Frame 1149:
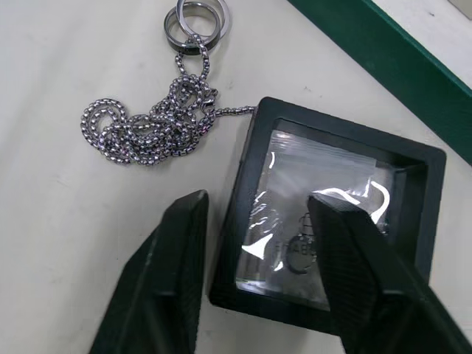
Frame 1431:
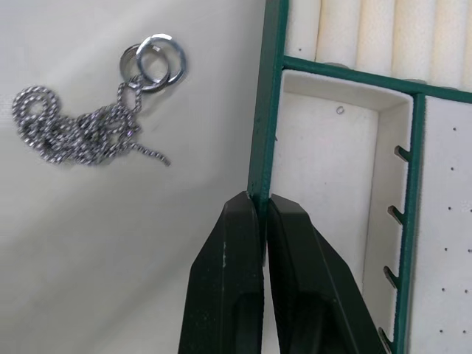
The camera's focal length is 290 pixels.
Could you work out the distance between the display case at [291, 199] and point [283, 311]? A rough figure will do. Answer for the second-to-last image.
37 millimeters

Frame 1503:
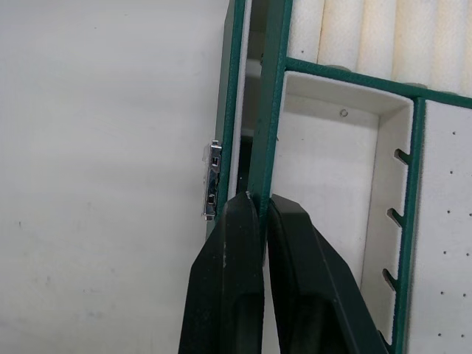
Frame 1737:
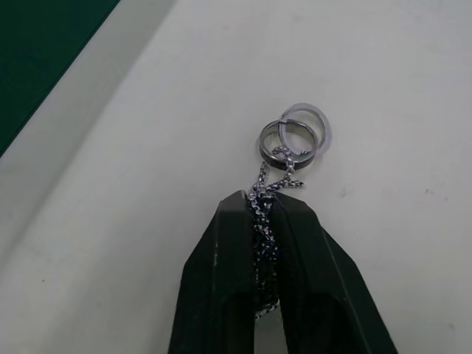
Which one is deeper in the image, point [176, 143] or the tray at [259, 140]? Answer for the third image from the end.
point [176, 143]

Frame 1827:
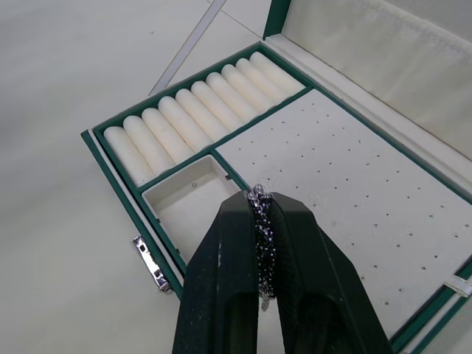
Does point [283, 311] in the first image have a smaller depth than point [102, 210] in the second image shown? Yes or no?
yes

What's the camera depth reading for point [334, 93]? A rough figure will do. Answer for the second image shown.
113 millimeters

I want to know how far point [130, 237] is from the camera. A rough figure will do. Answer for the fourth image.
100 millimeters

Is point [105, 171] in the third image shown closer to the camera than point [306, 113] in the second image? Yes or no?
no

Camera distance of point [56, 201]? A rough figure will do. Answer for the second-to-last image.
104 millimeters

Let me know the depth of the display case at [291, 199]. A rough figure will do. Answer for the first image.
104 millimeters

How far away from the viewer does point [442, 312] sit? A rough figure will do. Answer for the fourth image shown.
88 millimeters

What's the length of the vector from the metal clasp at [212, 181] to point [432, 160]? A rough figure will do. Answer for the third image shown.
84 millimeters

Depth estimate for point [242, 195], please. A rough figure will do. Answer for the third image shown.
91 millimeters

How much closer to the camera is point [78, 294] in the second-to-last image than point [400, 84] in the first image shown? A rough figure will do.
22 millimeters

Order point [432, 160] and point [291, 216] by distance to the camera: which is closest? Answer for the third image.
point [291, 216]

